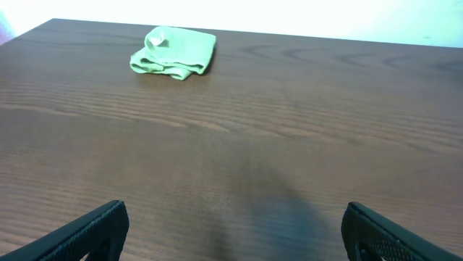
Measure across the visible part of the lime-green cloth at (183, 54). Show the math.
Actual size ≈ 11.8 cm
Opposite edges: (143, 47), (209, 59)
Size in the image = sqrt((209 - 143)^2 + (59 - 47)^2) = 67 px
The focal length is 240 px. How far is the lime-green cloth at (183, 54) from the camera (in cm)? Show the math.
Distance from the camera = focal length * actual size / size in the image = 240 * 11.8 / 67 = 42.3 cm
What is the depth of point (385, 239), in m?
0.069
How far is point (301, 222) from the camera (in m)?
0.235
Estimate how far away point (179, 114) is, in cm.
34.8
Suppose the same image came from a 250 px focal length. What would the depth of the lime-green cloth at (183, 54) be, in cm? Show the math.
Distance from the camera = focal length * actual size / size in the image = 250 * 11.8 / 67 = 44.0 cm
